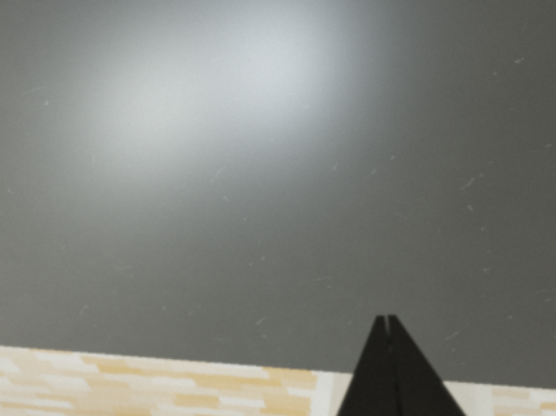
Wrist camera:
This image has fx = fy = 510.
how far is the spot at pixel <347, 338> away from the gripper tips
No need to be exact.
Answer: 17 inches
The gripper needs to line up with the spot at pixel <169, 292>; what side-to-side move does that take? No need to be exact.
Answer: left by 8 inches
Compute the distance along the gripper's forward axis from the finger tips to the spot at pixel <169, 292>. No need to be exact.
Answer: 11 inches
